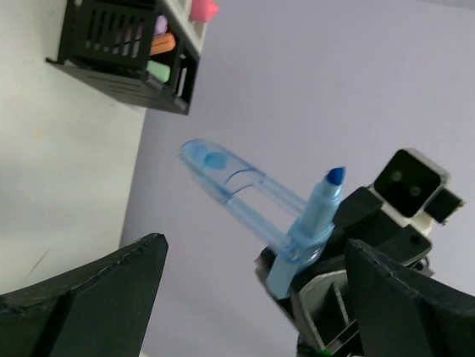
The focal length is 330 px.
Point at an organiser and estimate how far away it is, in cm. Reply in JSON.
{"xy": [107, 34], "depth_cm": 41.8}
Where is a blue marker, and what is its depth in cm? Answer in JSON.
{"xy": [312, 228], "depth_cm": 12.5}
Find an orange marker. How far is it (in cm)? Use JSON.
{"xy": [163, 42], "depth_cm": 46.5}
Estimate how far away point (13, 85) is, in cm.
37.9
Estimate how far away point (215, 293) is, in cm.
74.7
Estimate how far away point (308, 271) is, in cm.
14.4
